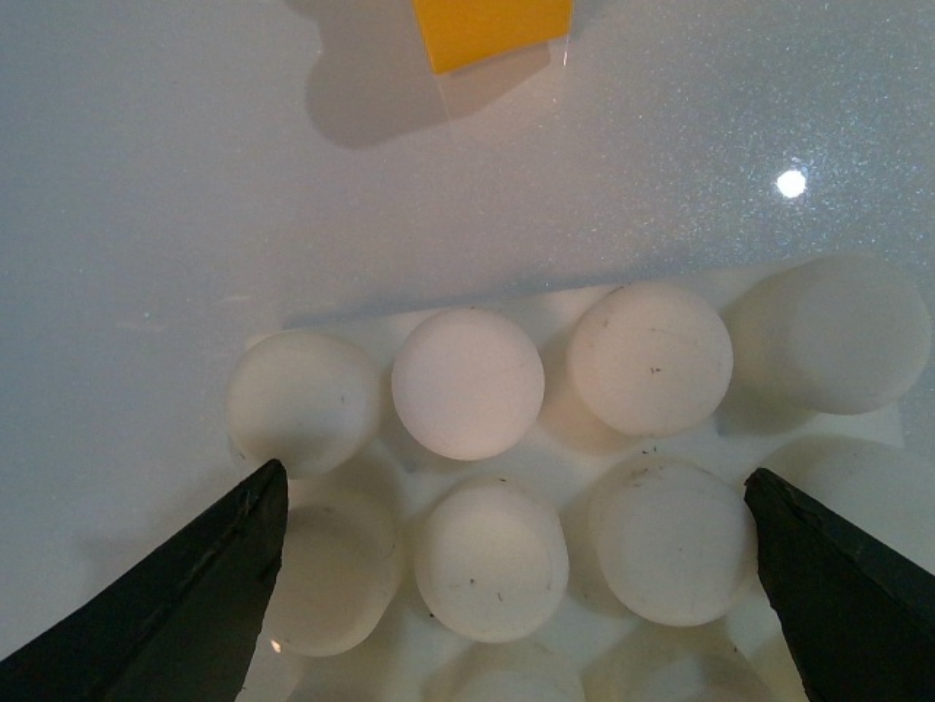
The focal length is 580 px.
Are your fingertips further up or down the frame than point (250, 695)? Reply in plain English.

In the frame, the fingertips appear further up.

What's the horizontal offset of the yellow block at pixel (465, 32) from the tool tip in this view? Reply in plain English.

Lining my fingers up with the yellow block at pixel (465, 32) takes a sideways move of 0.3 inches left.

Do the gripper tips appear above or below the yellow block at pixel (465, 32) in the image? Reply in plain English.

The gripper tips appear below the yellow block at pixel (465, 32) in the image.

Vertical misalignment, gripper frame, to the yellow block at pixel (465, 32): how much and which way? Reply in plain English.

In the gripper's frame, the yellow block at pixel (465, 32) sits relative to its pointing line, up or down, at 2.7 inches up.

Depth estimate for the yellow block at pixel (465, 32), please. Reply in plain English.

The distance between the lens and the yellow block at pixel (465, 32) is 4.6 inches.

